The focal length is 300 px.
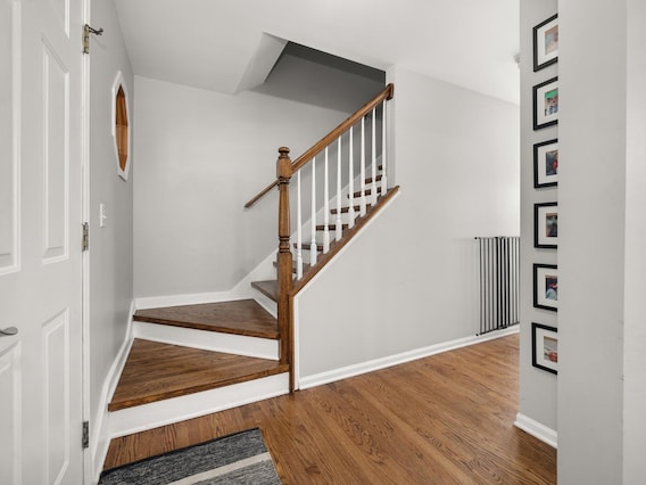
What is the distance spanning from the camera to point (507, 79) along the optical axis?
2732 millimetres

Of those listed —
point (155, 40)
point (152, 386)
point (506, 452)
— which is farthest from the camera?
point (155, 40)

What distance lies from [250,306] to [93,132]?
190cm

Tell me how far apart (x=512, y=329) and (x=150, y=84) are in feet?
14.4

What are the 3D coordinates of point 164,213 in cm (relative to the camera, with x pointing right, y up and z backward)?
(-151, 28, -288)

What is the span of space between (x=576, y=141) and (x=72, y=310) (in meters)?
1.92

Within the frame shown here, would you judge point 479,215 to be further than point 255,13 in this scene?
Yes

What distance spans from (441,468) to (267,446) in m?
0.84

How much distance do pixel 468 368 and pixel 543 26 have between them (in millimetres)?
2299

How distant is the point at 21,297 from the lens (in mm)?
782

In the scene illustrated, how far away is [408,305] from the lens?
8.52 feet

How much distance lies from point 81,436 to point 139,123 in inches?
99.7

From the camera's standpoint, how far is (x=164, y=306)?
9.39 feet

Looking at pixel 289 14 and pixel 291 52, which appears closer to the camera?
pixel 289 14

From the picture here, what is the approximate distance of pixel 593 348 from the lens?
99cm

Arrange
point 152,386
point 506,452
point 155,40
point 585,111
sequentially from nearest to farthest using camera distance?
1. point 585,111
2. point 506,452
3. point 152,386
4. point 155,40

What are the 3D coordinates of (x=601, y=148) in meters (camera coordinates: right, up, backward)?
(0.90, 0.30, -0.97)

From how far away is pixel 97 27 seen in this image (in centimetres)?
147

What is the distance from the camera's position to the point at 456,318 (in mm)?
2830

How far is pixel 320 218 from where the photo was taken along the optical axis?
11.9ft

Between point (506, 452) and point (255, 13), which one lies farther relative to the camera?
point (255, 13)

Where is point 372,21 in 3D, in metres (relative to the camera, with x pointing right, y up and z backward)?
(0.34, 1.49, -2.03)

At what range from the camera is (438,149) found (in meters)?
2.72
